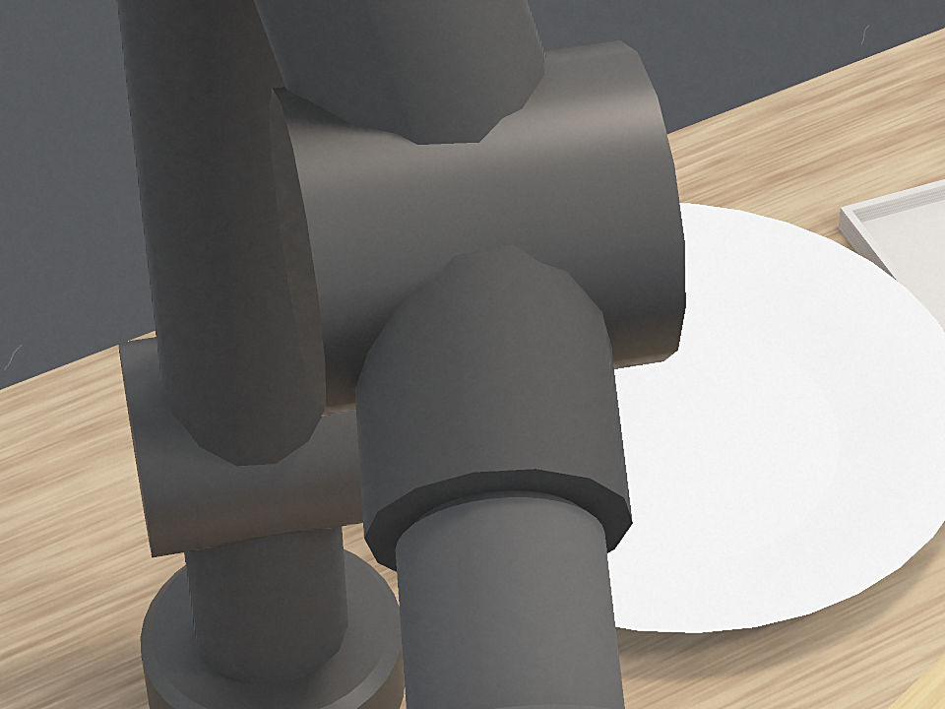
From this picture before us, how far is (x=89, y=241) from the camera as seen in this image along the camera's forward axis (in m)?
2.005

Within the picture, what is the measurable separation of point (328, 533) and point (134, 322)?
1.156 metres

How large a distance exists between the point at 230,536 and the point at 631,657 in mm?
179

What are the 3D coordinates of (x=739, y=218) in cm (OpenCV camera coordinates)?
(10.8, -5.5, 102.3)

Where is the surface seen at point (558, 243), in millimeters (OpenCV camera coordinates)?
(17, -22, 493)

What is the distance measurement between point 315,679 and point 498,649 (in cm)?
38.8

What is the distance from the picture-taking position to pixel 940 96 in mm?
1116

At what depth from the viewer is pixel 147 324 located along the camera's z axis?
6.346 ft

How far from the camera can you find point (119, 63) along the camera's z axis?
2175 mm

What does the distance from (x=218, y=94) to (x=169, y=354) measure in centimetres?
13.3

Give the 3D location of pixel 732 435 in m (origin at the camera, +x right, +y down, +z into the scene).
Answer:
(0.099, 0.031, 0.959)

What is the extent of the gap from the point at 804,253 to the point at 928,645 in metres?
0.190

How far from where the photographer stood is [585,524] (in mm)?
475

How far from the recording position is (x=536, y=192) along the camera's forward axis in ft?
1.613

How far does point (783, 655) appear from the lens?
88.6 cm

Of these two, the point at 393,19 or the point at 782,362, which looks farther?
the point at 782,362

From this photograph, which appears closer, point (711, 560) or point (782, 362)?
point (711, 560)

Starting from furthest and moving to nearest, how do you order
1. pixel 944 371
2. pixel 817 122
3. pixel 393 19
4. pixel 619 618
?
pixel 817 122 > pixel 944 371 > pixel 619 618 > pixel 393 19

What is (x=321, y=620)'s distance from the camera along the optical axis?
2.706 feet

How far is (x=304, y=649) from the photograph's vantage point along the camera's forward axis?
0.827 meters

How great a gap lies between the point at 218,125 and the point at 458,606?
19.8 cm

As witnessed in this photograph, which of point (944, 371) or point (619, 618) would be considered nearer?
point (619, 618)

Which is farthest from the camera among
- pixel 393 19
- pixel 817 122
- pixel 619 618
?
pixel 817 122
